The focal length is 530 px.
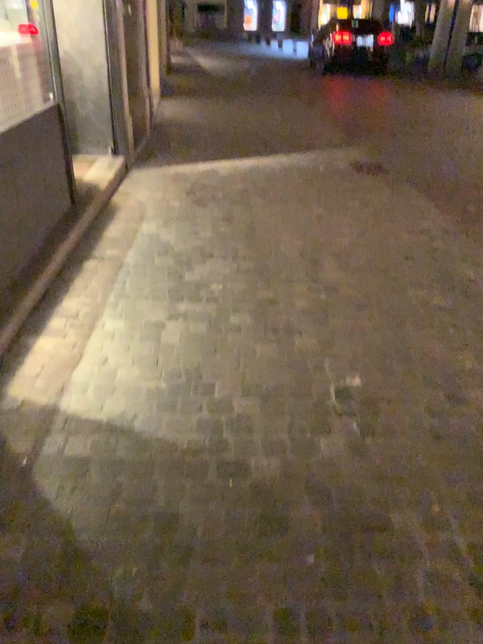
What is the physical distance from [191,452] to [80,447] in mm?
377

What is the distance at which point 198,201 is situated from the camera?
4359 mm

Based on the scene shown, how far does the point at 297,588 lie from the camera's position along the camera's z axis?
1.40 meters

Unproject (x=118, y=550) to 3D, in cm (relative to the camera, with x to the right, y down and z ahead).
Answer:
(-34, 65, 147)

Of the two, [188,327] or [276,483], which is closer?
[276,483]

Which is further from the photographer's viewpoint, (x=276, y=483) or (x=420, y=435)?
(x=420, y=435)

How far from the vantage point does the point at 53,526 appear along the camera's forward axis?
60.3 inches

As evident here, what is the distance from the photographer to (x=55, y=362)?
2242 millimetres

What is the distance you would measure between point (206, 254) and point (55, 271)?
36.6 inches

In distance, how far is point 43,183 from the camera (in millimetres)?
3164

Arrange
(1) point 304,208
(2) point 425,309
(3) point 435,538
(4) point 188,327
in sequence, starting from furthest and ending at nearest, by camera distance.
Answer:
1. (1) point 304,208
2. (2) point 425,309
3. (4) point 188,327
4. (3) point 435,538

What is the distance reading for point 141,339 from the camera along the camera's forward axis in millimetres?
2443

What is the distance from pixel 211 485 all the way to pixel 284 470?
253 millimetres

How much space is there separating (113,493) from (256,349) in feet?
3.26

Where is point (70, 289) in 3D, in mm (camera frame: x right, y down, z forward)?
(-905, -137, 2842)

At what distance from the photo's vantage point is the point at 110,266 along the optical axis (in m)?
3.14

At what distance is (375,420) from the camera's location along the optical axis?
6.72 feet

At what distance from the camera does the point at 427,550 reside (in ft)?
5.03

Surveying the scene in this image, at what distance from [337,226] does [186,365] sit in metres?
2.17

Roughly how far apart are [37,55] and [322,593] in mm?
3366

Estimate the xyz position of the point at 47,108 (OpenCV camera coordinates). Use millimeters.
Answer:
(-1207, -1296, 3346)

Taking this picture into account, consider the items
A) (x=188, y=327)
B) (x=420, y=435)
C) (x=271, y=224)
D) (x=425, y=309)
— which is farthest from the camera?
(x=271, y=224)

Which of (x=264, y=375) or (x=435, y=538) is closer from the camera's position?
(x=435, y=538)
